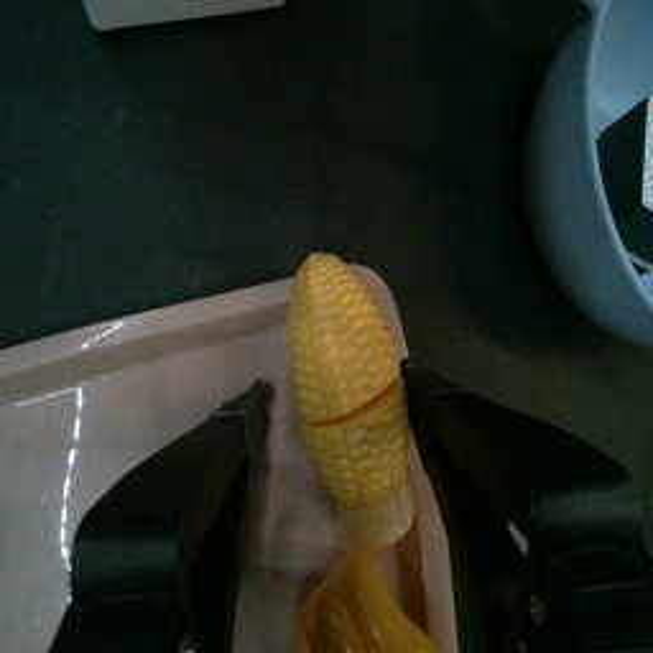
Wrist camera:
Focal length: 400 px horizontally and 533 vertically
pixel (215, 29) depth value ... 17.8 centimeters
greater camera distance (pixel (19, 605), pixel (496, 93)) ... pixel (496, 93)
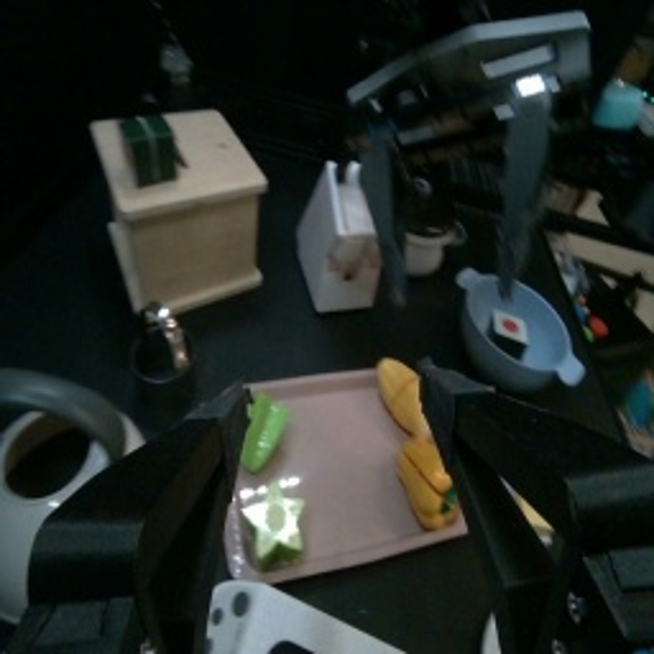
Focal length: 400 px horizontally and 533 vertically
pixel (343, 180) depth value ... 45.3 centimeters
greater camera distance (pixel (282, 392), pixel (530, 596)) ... pixel (282, 392)
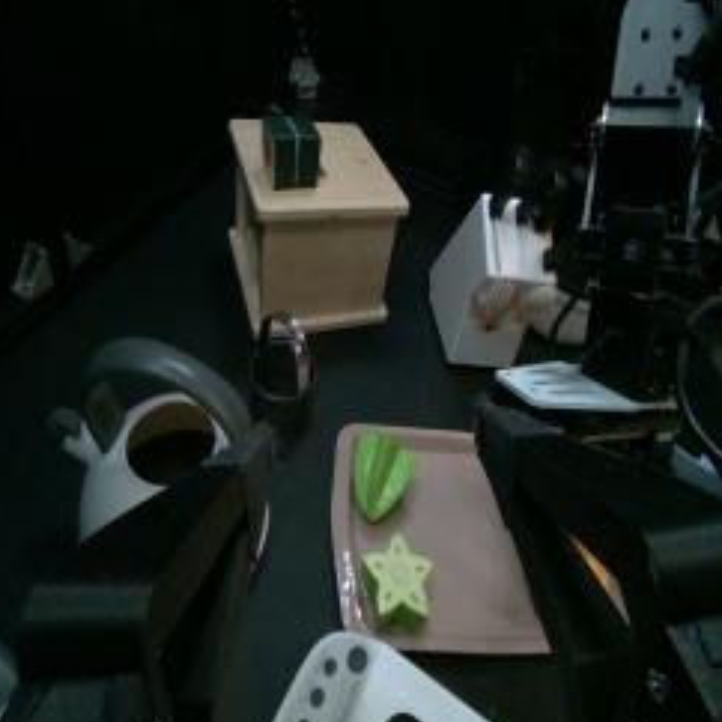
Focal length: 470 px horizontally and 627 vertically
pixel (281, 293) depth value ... 48.1 centimeters
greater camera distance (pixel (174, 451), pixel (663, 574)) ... pixel (174, 451)
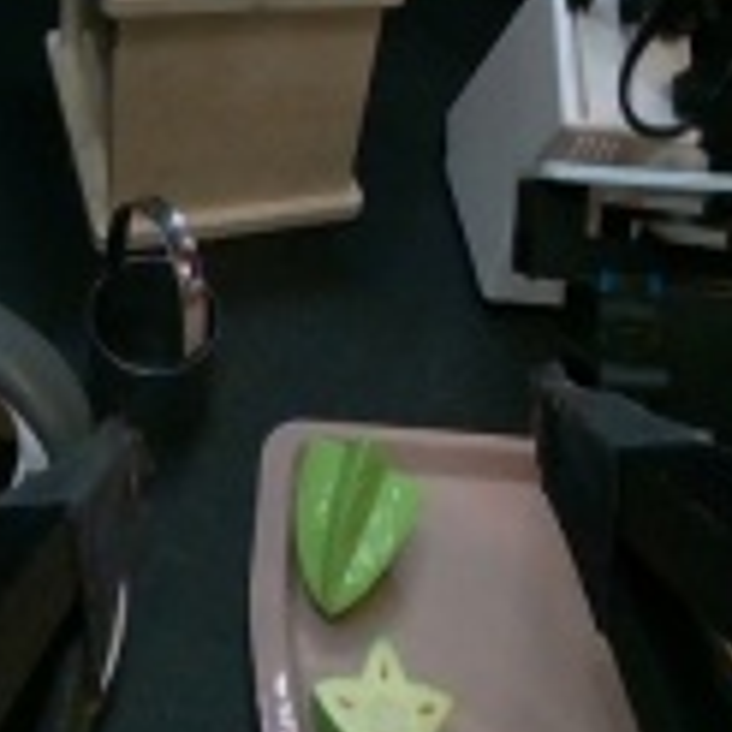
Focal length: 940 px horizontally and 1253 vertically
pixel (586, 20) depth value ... 46.2 centimeters
